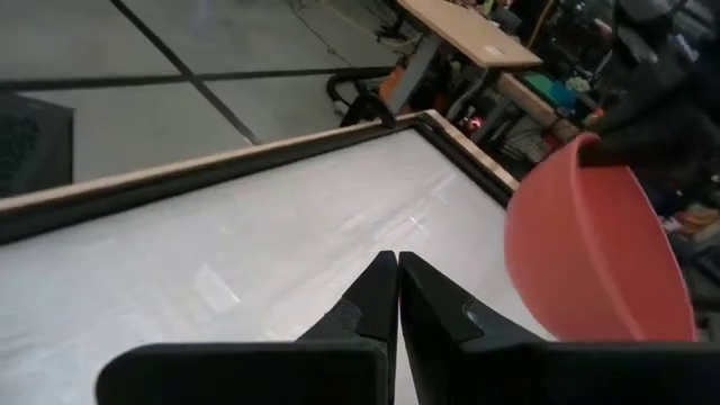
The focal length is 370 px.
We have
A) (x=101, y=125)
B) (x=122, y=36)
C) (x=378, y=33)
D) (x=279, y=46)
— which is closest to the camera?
(x=101, y=125)

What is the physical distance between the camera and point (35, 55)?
1615mm

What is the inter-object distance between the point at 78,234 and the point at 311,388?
0.349m

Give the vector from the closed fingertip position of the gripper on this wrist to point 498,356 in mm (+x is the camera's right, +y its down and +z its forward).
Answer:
(6, -1, -66)

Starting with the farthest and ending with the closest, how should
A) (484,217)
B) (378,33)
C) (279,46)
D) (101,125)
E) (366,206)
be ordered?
(378,33) > (279,46) > (101,125) > (484,217) > (366,206)

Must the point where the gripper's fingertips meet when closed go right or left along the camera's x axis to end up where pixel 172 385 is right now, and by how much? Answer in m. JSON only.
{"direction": "left", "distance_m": 0.029}

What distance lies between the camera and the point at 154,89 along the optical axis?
72.95 inches

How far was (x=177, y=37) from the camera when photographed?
7.598ft

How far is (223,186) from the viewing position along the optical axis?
1.356 ft

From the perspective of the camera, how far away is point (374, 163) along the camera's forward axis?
620mm

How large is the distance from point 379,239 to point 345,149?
0.189 m

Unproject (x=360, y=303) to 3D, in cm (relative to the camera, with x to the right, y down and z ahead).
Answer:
(-0.1, 1.9, 7.2)

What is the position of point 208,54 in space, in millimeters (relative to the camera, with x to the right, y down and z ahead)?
(-1015, -994, 2365)

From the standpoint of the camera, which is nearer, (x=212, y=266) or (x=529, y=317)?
(x=212, y=266)

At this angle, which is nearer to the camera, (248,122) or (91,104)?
(91,104)

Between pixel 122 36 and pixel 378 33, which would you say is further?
pixel 378 33

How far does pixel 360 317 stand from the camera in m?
0.066

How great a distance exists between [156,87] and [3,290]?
195.0 centimetres

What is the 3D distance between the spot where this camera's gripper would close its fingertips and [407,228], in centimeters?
43.1

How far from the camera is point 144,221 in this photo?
0.334m

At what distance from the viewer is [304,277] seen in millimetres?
379

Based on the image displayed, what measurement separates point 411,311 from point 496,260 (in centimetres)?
55.4

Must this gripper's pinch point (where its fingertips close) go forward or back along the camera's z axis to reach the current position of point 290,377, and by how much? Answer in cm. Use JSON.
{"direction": "back", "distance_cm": 7.4}

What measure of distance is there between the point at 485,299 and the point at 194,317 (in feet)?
1.243

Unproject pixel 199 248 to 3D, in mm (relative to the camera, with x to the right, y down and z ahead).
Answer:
(-155, 39, 343)

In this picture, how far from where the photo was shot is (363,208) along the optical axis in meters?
0.520

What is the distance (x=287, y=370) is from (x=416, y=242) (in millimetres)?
498
